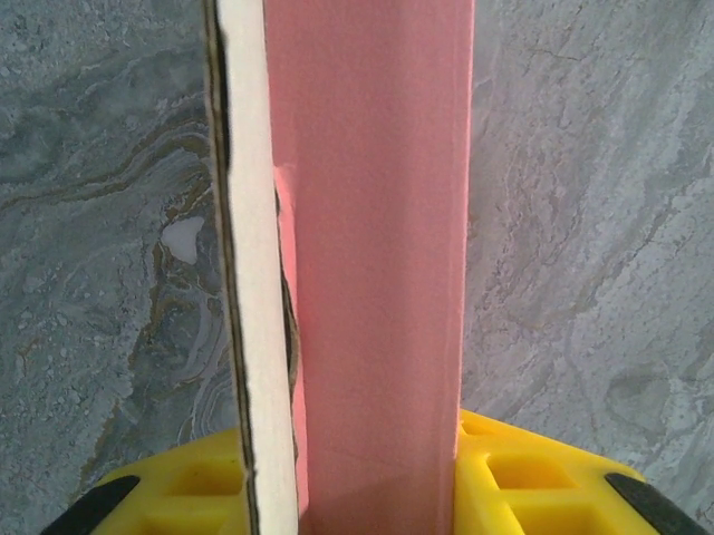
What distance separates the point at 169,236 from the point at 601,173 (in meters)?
0.190

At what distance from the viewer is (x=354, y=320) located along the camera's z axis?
61 millimetres

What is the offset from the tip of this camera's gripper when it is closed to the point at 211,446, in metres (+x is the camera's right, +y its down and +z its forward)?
(-0.027, -0.005, -0.020)

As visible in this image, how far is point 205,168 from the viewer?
18.9 centimetres

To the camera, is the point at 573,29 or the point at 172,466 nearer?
the point at 172,466

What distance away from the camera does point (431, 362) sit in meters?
0.061

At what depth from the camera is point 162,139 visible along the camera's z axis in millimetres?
188

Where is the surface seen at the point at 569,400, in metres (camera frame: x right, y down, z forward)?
(0.096, 0.061, 0.201)

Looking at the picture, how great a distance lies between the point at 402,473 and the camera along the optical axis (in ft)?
0.210

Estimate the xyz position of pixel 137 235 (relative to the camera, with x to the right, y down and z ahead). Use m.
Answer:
(-0.101, -0.015, 0.195)

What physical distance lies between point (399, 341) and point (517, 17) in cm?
16.9

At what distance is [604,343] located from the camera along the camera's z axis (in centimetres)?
19.6

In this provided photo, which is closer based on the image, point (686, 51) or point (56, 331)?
point (686, 51)

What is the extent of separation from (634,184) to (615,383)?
90mm

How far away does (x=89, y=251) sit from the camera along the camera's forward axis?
0.648ft

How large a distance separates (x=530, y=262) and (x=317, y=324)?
0.502 feet

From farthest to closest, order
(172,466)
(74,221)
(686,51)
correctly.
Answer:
1. (74,221)
2. (686,51)
3. (172,466)

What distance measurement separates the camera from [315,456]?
65 millimetres

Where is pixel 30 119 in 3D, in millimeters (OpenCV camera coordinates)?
(-145, -65, 189)

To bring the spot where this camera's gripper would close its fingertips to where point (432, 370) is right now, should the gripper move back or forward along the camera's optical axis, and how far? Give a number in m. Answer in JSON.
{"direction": "back", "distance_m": 0.031}

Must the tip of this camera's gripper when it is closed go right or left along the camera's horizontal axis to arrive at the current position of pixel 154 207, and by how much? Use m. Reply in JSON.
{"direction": "left", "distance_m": 0.093}

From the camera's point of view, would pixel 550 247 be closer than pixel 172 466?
No

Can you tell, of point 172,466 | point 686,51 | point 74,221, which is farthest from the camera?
point 74,221

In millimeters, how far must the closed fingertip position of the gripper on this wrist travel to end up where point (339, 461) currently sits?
29

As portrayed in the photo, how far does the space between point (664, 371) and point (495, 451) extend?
0.569 ft

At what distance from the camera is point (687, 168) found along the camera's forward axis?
18.2cm

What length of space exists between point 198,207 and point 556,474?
17.2 cm
